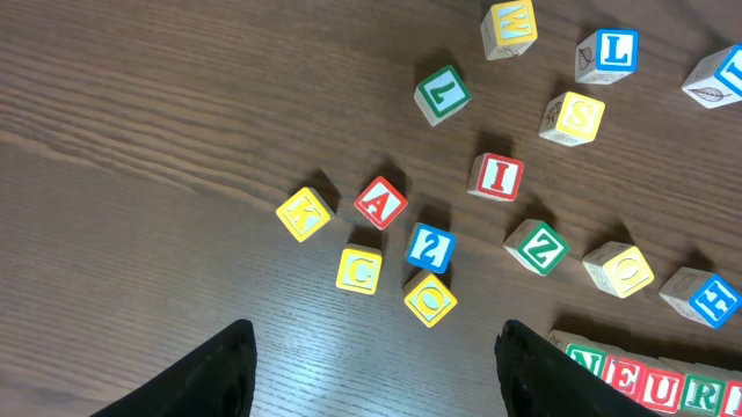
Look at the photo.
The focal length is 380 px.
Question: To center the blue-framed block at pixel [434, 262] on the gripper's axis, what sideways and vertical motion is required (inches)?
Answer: 1.8 in to the right; 3.3 in down

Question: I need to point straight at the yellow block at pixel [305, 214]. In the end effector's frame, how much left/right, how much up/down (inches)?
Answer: 1.9 in to the left; 2.1 in down

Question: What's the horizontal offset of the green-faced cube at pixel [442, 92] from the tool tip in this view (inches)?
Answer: 2.0 in to the right

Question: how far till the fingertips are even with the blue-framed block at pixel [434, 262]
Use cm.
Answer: 16.0 cm

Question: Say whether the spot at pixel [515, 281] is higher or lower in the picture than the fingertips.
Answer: Higher

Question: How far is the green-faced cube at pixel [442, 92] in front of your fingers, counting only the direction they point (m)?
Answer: 0.213 m

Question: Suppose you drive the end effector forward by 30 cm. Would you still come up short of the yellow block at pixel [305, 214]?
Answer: No

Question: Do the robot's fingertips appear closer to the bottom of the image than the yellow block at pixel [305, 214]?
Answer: Yes

